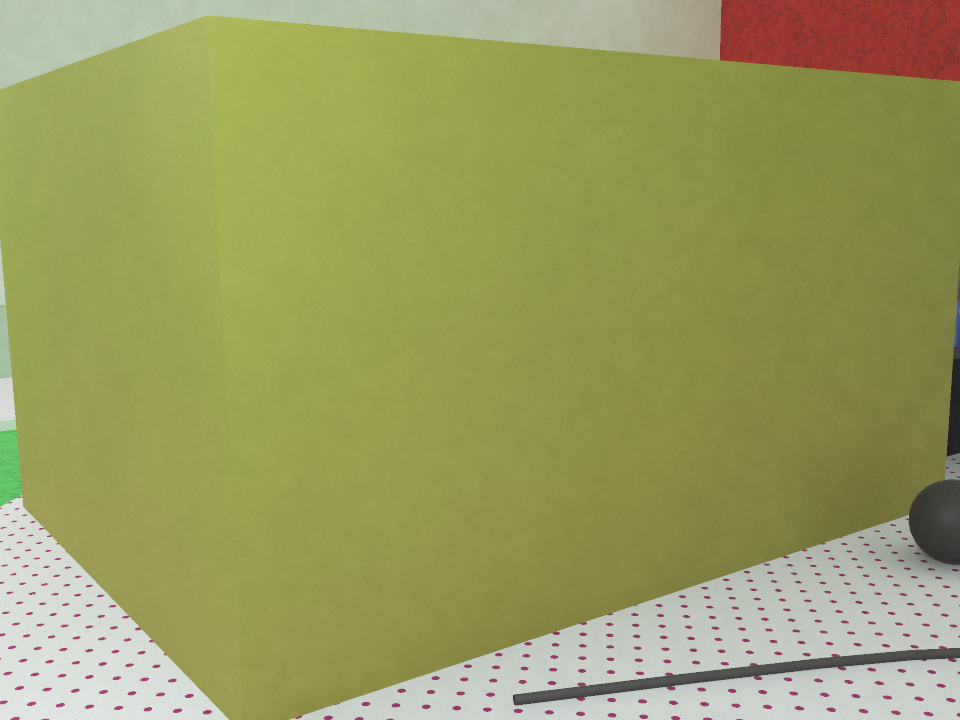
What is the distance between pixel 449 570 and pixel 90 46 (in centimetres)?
384.9

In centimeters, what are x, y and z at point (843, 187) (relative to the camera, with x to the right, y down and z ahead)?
(16.6, -7.9, 47.6)

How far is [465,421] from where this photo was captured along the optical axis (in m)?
0.37

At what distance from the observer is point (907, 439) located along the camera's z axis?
0.53m

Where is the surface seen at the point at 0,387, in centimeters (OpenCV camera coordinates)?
(-96.2, 5.5, 209.8)

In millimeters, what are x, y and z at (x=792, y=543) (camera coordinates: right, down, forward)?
(146, 86, 489)

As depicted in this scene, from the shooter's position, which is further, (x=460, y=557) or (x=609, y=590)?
(x=609, y=590)

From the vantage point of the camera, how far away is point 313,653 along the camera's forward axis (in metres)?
0.34

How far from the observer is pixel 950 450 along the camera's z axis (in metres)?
0.66

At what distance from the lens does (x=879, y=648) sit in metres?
0.39

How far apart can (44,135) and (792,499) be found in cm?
37.2

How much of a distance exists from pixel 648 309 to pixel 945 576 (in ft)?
0.61

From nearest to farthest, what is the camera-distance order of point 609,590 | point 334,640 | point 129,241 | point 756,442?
point 334,640 → point 129,241 → point 609,590 → point 756,442

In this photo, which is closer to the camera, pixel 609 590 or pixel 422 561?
pixel 422 561

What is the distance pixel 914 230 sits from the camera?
0.51m

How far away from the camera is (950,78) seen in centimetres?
422.6

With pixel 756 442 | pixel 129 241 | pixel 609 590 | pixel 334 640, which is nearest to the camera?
pixel 334 640

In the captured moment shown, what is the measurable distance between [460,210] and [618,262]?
3.01 inches

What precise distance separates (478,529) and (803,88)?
238 mm

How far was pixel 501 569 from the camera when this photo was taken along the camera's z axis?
0.39 m

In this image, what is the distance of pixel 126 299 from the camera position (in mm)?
384

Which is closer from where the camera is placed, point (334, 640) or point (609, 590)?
point (334, 640)
